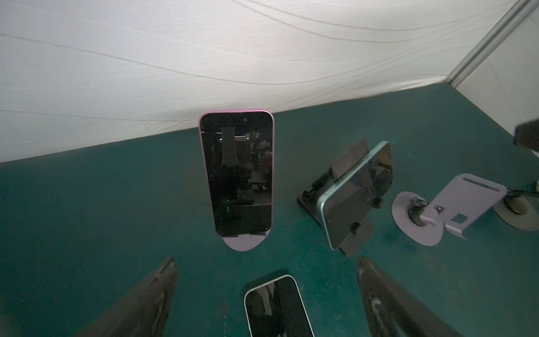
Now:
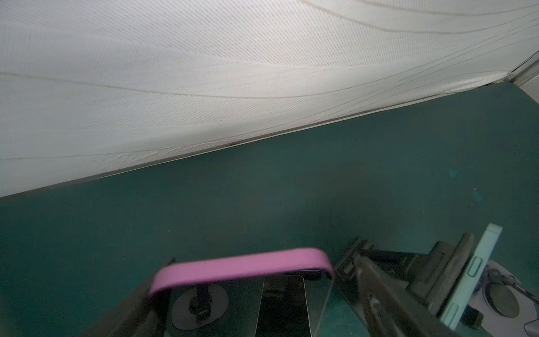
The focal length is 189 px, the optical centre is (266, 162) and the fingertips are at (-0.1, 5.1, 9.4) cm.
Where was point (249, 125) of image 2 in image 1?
[245, 105]
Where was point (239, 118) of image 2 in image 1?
[238, 98]
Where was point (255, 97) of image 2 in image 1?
[248, 82]
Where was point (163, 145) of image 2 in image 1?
[181, 118]
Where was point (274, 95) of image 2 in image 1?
[261, 81]
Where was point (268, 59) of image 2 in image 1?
[255, 54]
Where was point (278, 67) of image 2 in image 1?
[263, 60]
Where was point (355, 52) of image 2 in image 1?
[313, 53]
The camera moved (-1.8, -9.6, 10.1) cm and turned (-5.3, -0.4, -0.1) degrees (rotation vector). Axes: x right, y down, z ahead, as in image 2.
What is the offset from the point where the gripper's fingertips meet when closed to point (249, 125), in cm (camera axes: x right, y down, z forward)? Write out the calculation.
Same point in image 1: (245, 105)
Lens distortion: small, but non-square pixels can throw off triangulation
Depth ≈ 29.1 cm
Right of the camera ≈ -2.6 cm
Down from the camera ≈ -5.3 cm
From the fingertips = (right, down, depth) - fingertips = (-2.6, -5.3, 29.1) - (-0.1, 5.1, 9.4) = (-2.5, -10.4, 19.7) cm
Between the fingers? no
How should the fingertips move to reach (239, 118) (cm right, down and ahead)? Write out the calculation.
Same point in image 1: (238, 98)
Lens distortion: small, but non-square pixels can throw off triangulation
Depth ≈ 27.1 cm
Right of the camera ≈ -3.8 cm
Down from the camera ≈ -5.9 cm
From the fingertips = (right, down, depth) - fingertips = (-3.8, -5.9, 27.1) - (-0.1, 5.1, 9.4) = (-3.7, -11.0, 17.7) cm
Between the fingers? no
